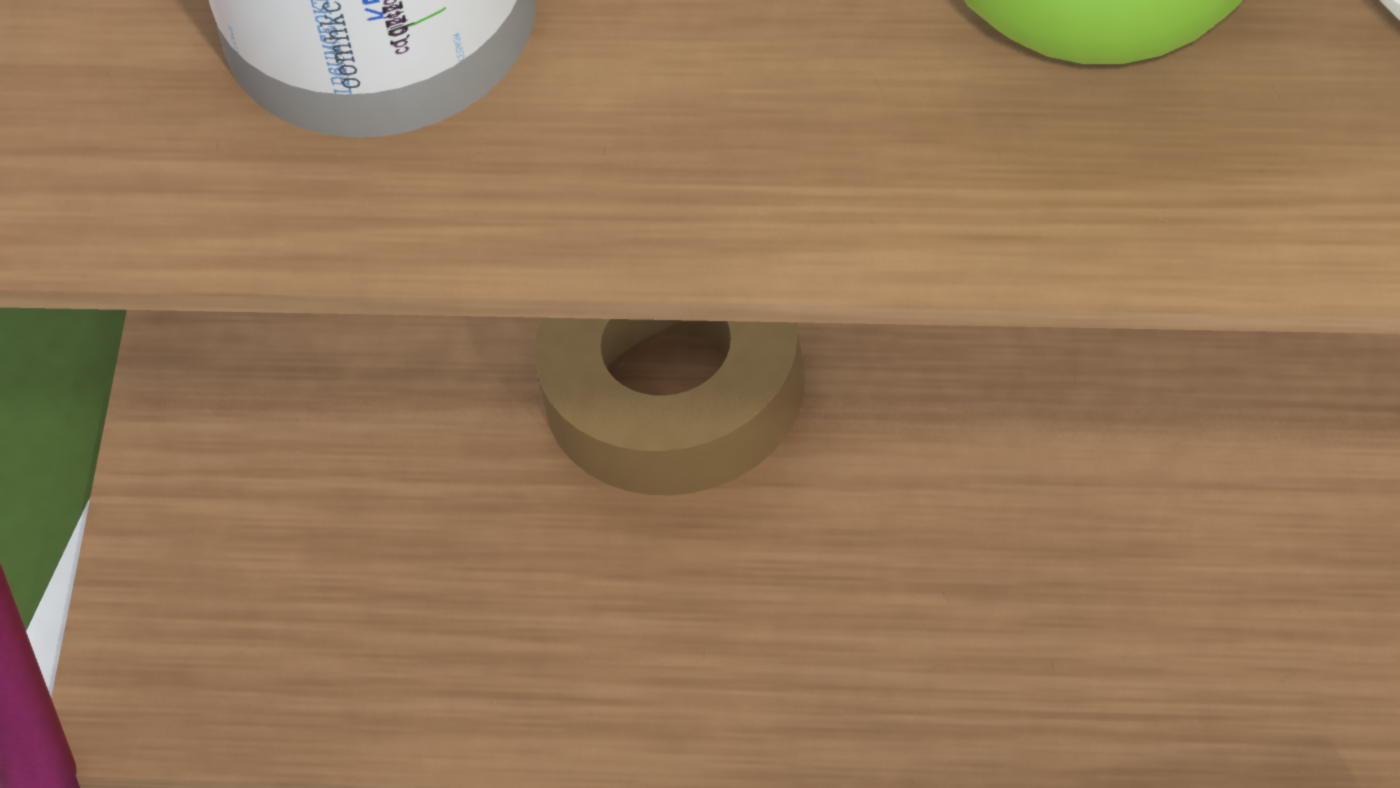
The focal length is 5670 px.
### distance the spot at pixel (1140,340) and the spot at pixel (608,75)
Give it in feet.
About 0.8 ft.

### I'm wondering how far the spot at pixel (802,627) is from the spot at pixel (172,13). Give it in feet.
About 0.8 ft.

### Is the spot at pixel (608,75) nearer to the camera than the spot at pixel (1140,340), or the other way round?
The spot at pixel (608,75).

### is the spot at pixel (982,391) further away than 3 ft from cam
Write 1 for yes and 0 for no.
1

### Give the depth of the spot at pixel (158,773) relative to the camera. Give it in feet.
About 4.4 ft.

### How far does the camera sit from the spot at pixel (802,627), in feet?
About 4.4 ft.

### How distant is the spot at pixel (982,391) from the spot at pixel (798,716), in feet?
About 0.3 ft.

